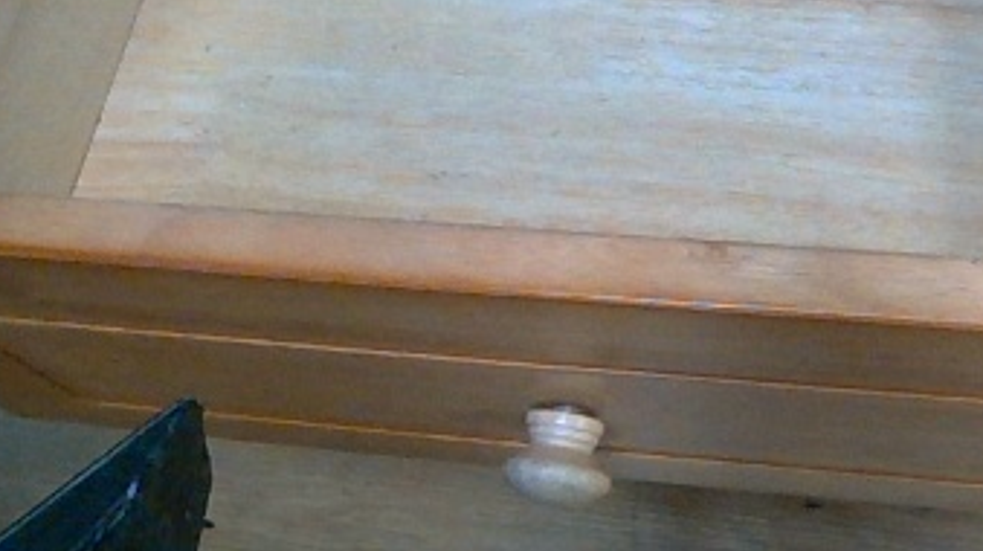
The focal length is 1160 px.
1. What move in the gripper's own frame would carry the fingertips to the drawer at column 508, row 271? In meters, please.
Shift 0.02 m left, 0.05 m down and 0.10 m forward.
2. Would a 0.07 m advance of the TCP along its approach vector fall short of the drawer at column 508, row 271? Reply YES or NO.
YES
